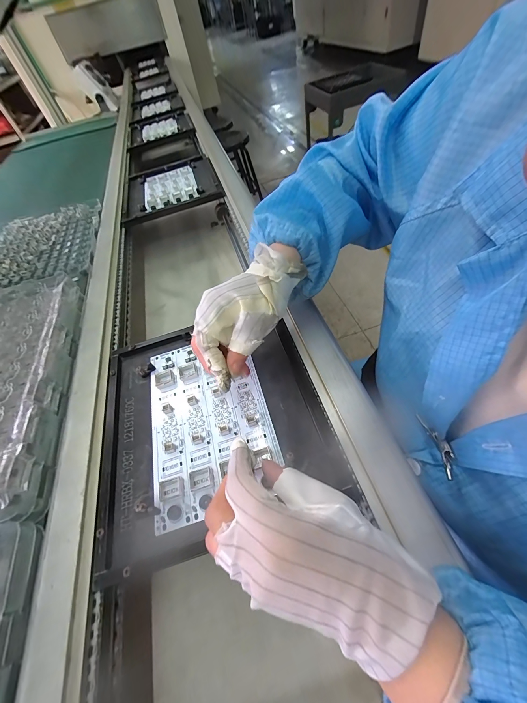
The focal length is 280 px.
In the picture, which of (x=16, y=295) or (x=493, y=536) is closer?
(x=493, y=536)

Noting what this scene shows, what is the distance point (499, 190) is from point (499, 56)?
8.7cm

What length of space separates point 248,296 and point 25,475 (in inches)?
10.72

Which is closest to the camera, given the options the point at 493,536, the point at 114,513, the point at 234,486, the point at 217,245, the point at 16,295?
the point at 234,486

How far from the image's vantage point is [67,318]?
402 millimetres

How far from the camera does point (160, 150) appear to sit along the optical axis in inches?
46.41

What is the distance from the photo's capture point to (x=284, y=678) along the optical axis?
25.6 cm

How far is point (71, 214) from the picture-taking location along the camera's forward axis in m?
0.639

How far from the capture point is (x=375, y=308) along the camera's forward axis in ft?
4.672

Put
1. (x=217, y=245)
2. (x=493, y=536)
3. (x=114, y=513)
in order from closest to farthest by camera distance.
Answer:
(x=493, y=536) → (x=114, y=513) → (x=217, y=245)

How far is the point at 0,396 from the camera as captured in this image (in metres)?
0.321

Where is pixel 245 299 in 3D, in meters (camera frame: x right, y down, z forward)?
(-0.016, -0.049, 0.263)

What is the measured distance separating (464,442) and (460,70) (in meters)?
0.292

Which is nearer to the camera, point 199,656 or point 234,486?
point 234,486

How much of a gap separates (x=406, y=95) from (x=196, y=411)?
1.240ft

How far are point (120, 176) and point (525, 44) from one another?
107.6cm

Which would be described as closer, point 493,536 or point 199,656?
point 493,536

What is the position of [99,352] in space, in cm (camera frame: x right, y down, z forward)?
(-22.4, 0.2, 38.7)

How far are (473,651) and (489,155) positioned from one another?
0.287 metres

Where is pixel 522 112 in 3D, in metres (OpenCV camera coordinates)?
(0.159, -0.147, 0.174)

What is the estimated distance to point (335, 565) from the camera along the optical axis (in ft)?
0.489

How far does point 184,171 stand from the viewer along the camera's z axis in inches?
29.08

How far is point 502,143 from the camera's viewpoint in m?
0.185
